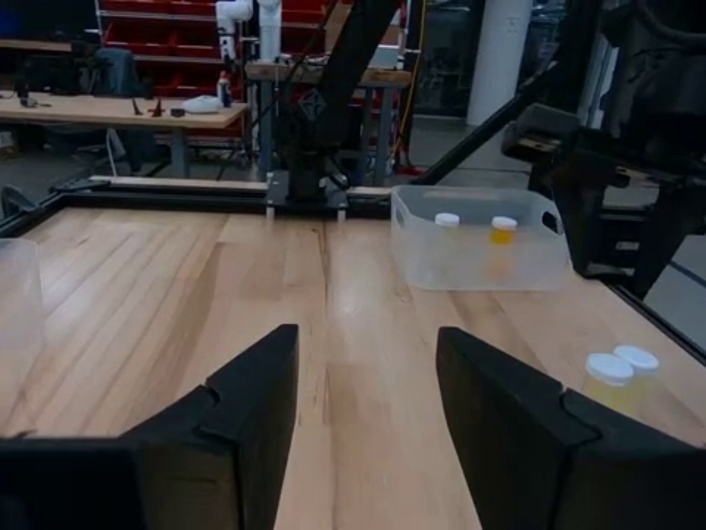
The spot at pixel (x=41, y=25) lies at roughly 297.6cm from the camera.
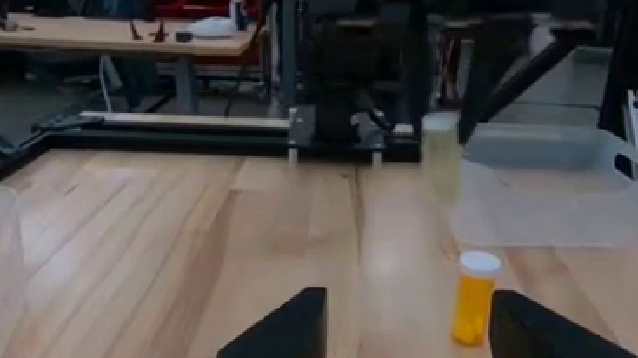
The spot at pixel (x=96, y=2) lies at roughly 258.1cm from the camera.
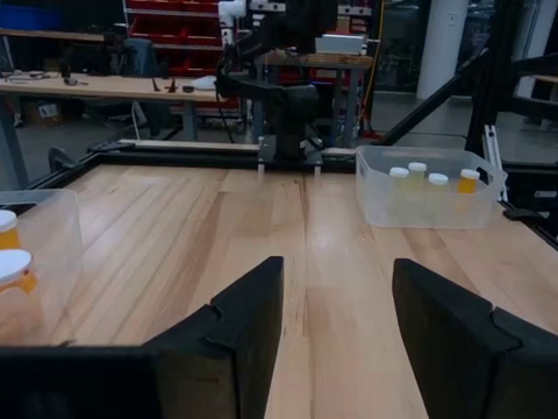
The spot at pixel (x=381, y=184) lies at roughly 49.2cm from the camera.
